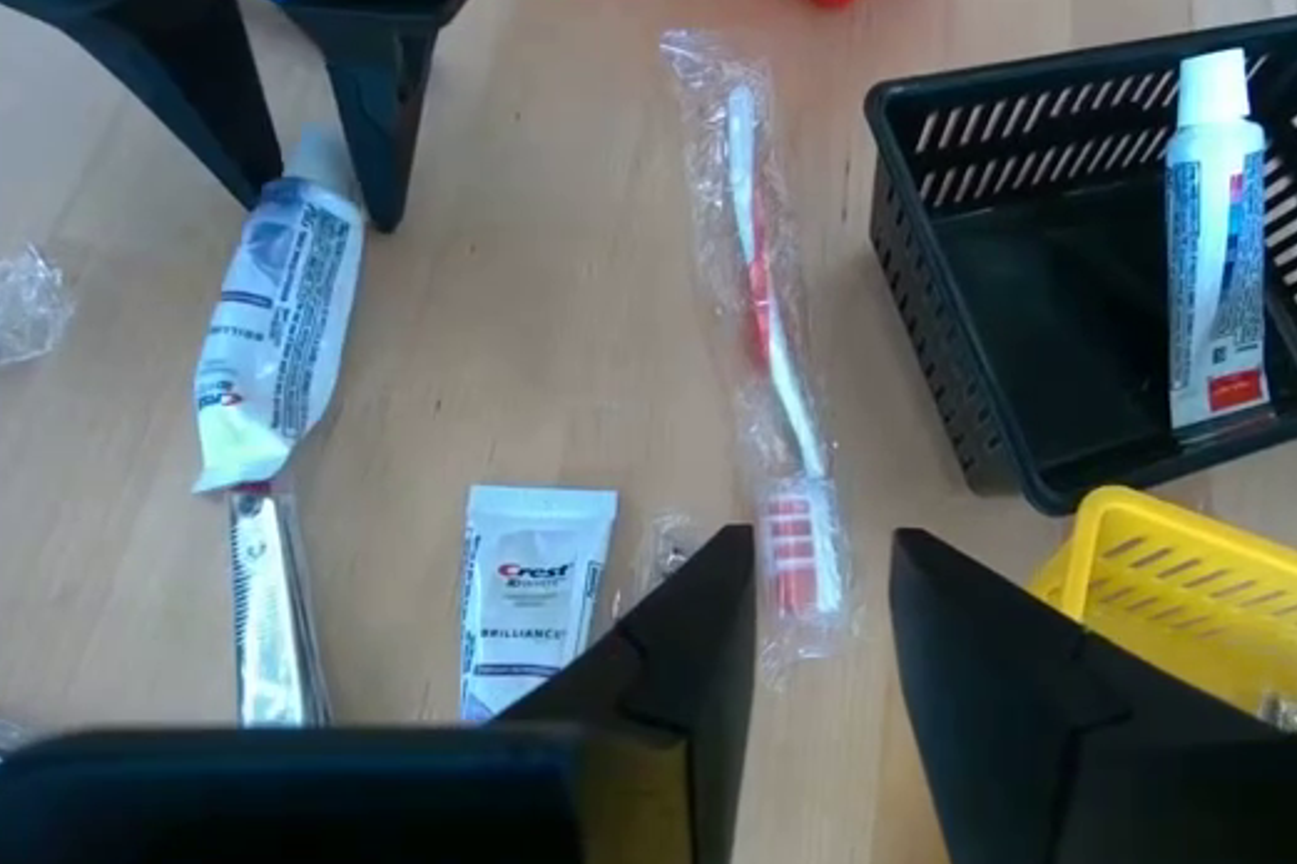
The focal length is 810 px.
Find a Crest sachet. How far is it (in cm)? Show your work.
Position in the image: (536, 606)
Edges: (461, 600), (593, 607)
Size in the image = √((593 − 461)² + (607 − 600)²) = 132 px
Real size ≈ 3.1 cm
Depth = focal length × real size / size in the image = 810 × 3.1 / 132 = 19.0 cm
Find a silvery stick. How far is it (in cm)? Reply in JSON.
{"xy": [262, 618], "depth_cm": 18.0}
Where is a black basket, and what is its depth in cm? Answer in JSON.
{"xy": [1009, 257], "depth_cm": 25.2}
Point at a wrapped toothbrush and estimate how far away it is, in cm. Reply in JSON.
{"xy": [772, 357], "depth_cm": 22.6}
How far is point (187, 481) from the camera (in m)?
0.20
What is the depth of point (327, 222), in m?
0.20
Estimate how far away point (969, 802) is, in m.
0.08
